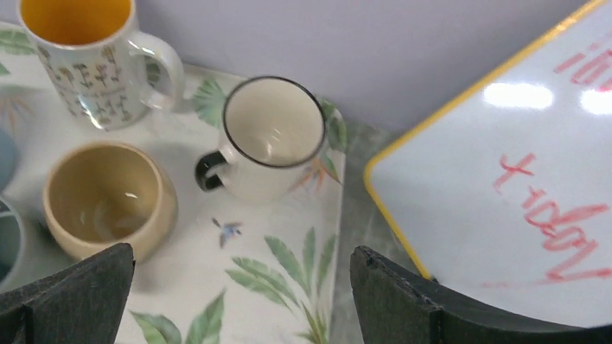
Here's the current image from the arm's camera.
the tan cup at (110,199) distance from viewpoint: 35.4 cm
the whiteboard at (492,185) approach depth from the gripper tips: 14.5 cm
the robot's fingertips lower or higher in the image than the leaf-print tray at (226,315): higher
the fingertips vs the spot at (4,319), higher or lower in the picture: higher
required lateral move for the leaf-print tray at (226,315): left
